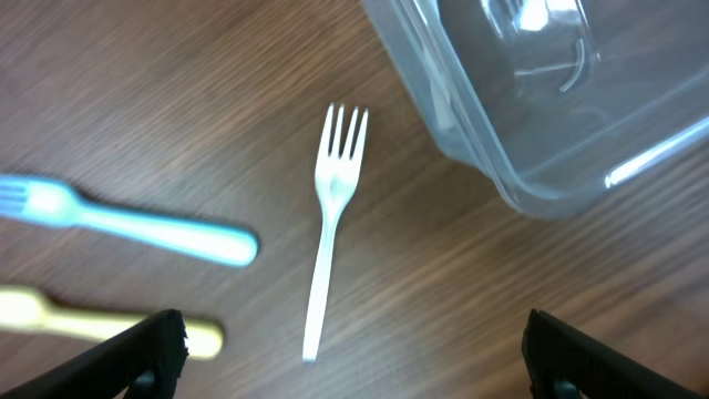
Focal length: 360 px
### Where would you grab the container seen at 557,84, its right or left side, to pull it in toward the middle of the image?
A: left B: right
A

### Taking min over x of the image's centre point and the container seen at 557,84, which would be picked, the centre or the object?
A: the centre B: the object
A

